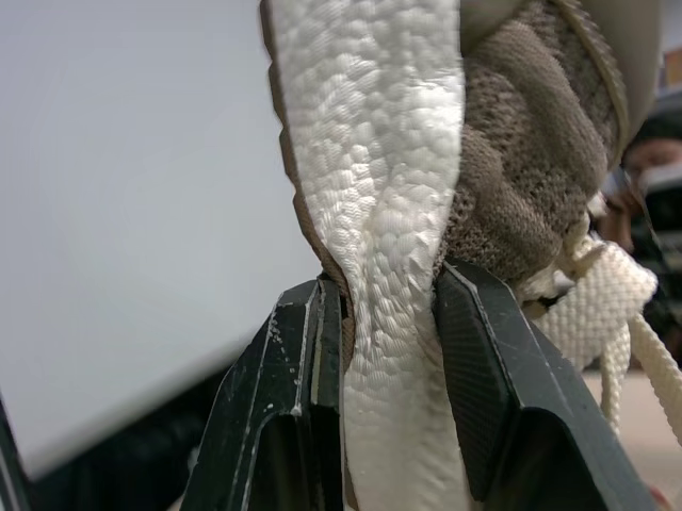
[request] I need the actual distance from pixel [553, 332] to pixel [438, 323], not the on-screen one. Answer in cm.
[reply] 3.3 centimeters
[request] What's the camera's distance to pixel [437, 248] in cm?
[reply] 8.6 centimeters
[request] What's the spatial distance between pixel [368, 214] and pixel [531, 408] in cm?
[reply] 5.1 centimeters
